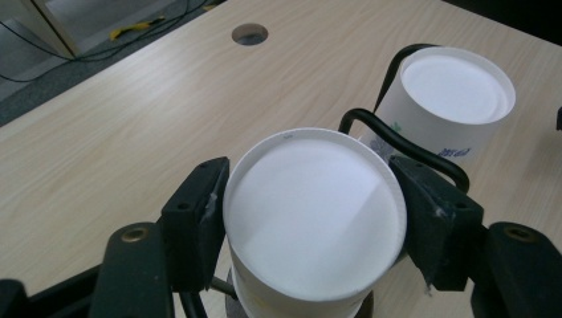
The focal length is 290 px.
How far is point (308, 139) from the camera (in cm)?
9.1
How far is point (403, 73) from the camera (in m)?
0.146
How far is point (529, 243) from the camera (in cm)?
6.1
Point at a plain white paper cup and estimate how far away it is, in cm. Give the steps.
Location: (314, 208)
Opposite edges: (224, 223), (404, 223)
Apparent span = 404 - 224 = 180 px
Real span ≈ 4.9 cm
Depth = focal length × real span / apparent span = 290 × 4.9 / 180 = 7.9 cm
